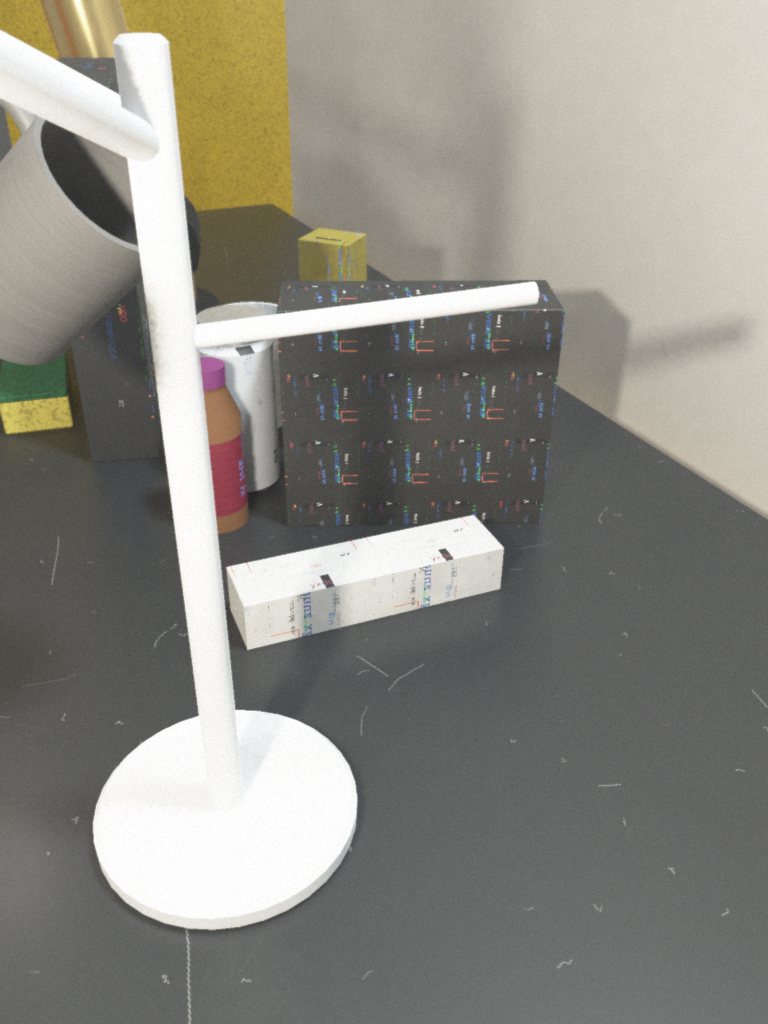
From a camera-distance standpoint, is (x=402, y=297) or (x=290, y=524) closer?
(x=402, y=297)

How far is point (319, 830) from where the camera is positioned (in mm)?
448

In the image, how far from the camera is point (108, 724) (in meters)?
0.527

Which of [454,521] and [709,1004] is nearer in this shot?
[709,1004]

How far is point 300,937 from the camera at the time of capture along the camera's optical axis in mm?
415

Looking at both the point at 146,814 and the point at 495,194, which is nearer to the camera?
the point at 146,814

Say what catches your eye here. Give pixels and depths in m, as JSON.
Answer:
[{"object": "sponge", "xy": [36, 396], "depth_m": 0.823}]

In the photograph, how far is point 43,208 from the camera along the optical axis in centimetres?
36.5

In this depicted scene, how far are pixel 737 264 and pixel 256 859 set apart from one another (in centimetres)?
59.3

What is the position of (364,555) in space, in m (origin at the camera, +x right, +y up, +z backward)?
(-0.013, -0.029, -0.612)

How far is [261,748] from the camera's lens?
49.4 centimetres

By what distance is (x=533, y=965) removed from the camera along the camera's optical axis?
0.405 m

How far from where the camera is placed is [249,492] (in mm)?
742

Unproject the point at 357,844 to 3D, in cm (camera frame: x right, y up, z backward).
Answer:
(-1.3, -16.5, -45.9)

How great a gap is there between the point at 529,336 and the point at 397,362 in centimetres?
9.2

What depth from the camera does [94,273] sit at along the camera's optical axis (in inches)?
15.17

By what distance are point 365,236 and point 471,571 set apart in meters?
0.278

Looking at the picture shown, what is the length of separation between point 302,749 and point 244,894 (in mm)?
91
